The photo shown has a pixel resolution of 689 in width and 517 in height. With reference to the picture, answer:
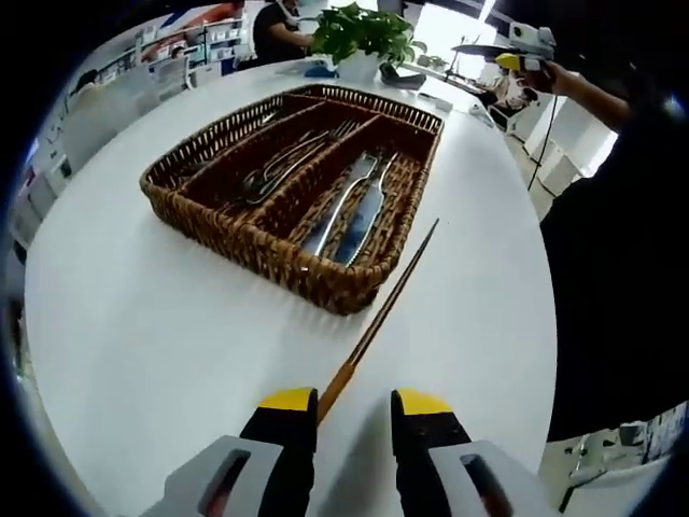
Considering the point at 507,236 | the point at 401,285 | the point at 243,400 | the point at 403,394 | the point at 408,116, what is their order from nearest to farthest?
the point at 403,394 → the point at 243,400 → the point at 401,285 → the point at 507,236 → the point at 408,116

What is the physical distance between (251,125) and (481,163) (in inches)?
15.70

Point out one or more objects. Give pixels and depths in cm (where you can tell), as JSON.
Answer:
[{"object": "thin wooden stick", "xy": [382, 312], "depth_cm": 16.2}, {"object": "plant", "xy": [361, 32]}, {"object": "white table", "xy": [162, 355]}, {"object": "brown wicker cutlery basket", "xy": [269, 253], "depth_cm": 12.1}]

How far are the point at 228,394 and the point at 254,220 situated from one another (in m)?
0.109

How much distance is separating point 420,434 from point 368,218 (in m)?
0.169

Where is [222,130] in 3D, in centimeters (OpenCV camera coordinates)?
(-16.9, -18.6, 20.1)

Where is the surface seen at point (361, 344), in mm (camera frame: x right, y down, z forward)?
(3, 43, 147)

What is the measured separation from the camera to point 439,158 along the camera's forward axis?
0.304 metres

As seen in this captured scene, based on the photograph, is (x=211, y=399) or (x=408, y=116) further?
(x=408, y=116)

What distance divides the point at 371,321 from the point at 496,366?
11.4 centimetres

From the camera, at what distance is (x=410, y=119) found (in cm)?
30.5

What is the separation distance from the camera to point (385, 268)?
115 millimetres

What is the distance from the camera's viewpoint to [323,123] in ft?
0.889

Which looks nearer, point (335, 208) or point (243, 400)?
point (243, 400)

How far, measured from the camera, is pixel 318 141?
9.79 inches

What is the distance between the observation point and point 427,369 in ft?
0.483

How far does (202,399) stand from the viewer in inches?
4.14

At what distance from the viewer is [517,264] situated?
0.218 meters
